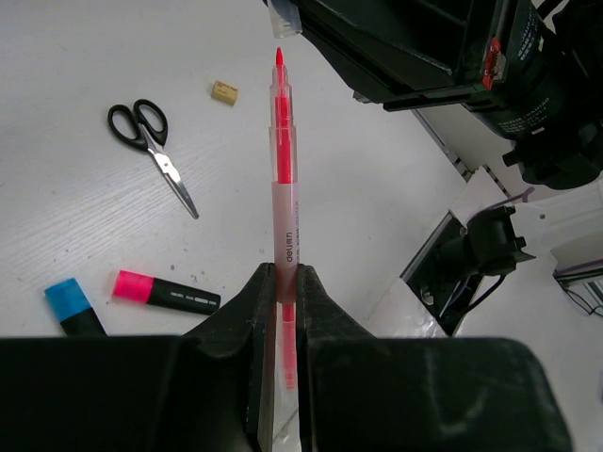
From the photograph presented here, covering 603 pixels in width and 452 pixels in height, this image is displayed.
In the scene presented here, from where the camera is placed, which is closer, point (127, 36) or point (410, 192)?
point (127, 36)

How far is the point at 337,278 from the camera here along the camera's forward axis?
496 millimetres

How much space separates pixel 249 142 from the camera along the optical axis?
0.50 m

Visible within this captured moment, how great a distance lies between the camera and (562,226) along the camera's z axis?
0.44 m

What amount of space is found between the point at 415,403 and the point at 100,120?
1.536 feet

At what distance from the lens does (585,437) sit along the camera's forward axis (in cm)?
63.2

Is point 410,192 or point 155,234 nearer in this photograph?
point 155,234

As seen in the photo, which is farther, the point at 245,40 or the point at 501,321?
the point at 501,321

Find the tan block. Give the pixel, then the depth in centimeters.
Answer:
(224, 91), 49.7 centimeters

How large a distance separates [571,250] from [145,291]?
0.81 meters

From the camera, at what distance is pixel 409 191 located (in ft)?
2.09

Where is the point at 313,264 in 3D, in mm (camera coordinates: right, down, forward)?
(12, 43, 484)

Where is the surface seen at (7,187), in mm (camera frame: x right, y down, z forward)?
(-279, -41, 342)

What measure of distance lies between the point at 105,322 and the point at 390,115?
579 mm

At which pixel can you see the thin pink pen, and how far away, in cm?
[284, 180], 13.4 cm

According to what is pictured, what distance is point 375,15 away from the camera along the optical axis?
0.448 ft

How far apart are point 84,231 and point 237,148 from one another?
8.38 inches

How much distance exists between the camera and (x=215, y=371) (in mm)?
46

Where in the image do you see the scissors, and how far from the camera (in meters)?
[155,152], 0.426 meters

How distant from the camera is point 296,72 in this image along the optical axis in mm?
601
